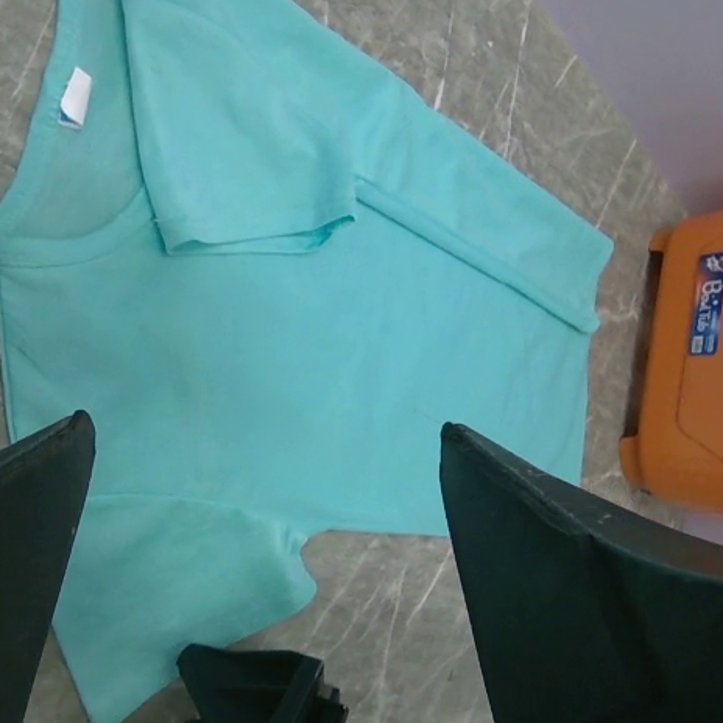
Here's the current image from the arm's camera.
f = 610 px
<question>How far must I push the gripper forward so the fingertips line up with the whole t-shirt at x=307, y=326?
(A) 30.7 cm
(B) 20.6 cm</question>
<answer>B</answer>
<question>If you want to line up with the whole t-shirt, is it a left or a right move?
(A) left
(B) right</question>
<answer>B</answer>
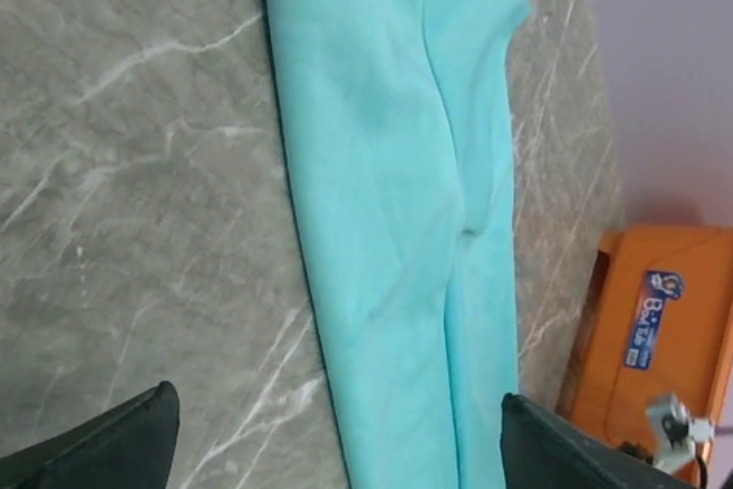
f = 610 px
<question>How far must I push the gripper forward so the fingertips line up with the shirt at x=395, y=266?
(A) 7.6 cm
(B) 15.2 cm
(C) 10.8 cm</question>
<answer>B</answer>
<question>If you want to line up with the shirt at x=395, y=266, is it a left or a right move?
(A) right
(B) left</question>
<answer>A</answer>
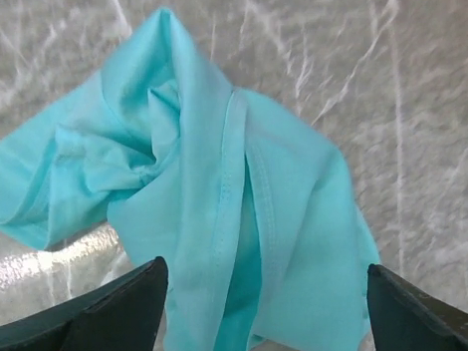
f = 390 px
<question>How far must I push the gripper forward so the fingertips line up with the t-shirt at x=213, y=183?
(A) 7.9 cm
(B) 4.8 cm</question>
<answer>A</answer>
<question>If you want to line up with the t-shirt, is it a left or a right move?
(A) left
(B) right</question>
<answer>A</answer>
